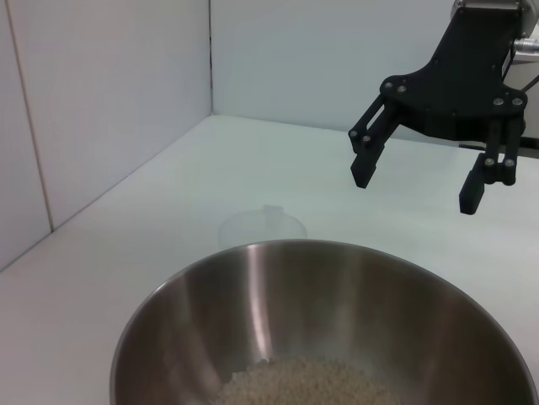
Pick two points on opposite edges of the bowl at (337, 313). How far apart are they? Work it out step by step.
Physical size ≈ 21.7 cm
Edges: (129, 322), (497, 322)
Size in pixels = 497 − 129 = 368 px
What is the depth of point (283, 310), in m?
0.39
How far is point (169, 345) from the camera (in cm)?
32.4
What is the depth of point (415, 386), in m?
0.35
